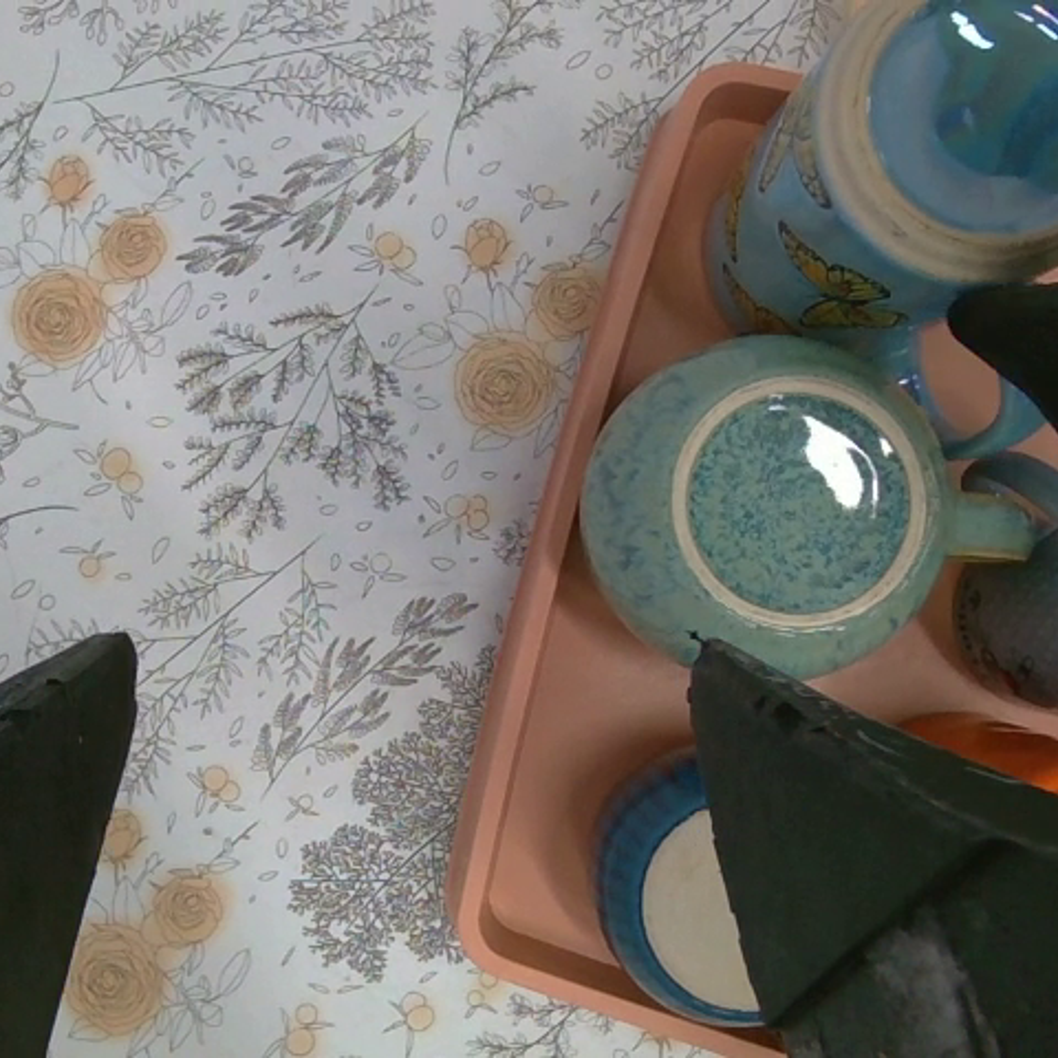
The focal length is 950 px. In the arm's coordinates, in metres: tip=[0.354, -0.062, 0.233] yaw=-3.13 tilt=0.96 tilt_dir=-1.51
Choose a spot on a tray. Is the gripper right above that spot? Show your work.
Tray: pixel (541, 730)
Where the gripper would land: (449, 635)
Offset right in the picture ≈ 0.035 m
Offset up in the picture ≈ -0.034 m
Picture right, in the arm's axes = (cos(yaw), sin(yaw)) = (cos(-3.13), sin(-3.13)) = (-1.000, -0.012)
Picture up, in the arm's axes = (-sin(yaw), cos(yaw)) = (0.012, -1.000)
Move = offset right × picture right + offset up × picture up = 0.035 × (-1.000, -0.012) + (-0.034) × (0.012, -1.000) = (-0.035, 0.034) m
Goal = tip + move = (0.354, -0.062) + (-0.035, 0.034) = (0.319, -0.028) m
Distance to move = √((-0.035)² + 0.034²) = 0.049 m
Lined up (within 0.02 m)? 0.049 ≥ 0.02, so no
